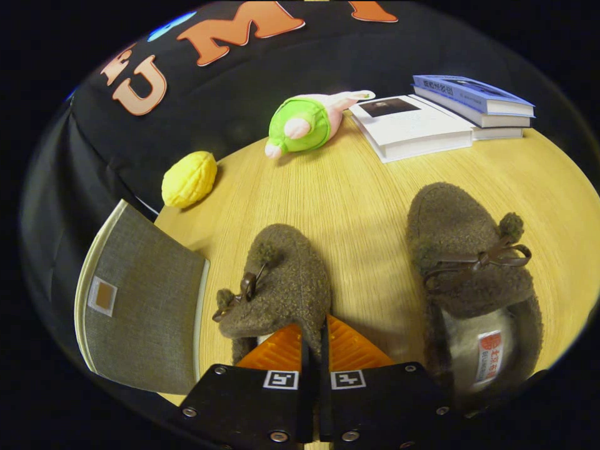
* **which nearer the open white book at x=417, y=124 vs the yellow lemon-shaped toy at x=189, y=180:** the open white book
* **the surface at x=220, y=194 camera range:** 45.3 cm
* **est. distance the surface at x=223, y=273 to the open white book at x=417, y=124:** 40.5 cm
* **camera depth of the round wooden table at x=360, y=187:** 26.9 cm
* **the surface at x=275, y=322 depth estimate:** 11.7 cm
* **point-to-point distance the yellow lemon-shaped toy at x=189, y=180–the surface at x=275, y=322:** 43.8 cm
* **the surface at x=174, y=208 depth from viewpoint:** 56.3 cm
